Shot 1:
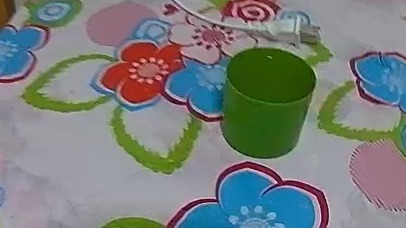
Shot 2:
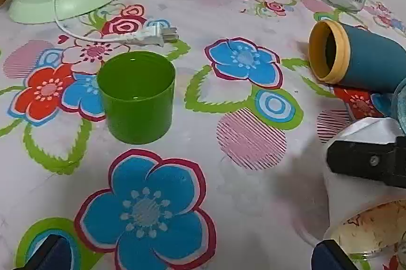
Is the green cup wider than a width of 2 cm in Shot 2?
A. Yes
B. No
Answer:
A
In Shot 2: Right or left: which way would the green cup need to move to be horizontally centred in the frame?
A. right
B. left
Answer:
A
